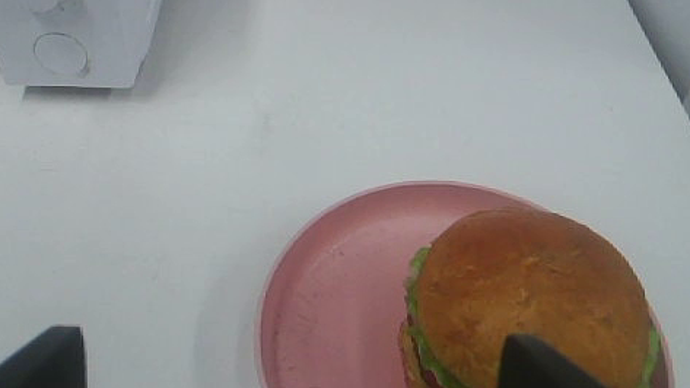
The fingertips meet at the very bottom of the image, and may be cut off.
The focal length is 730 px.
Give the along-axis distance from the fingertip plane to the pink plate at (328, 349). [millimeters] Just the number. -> 232
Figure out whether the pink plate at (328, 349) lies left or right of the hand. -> right
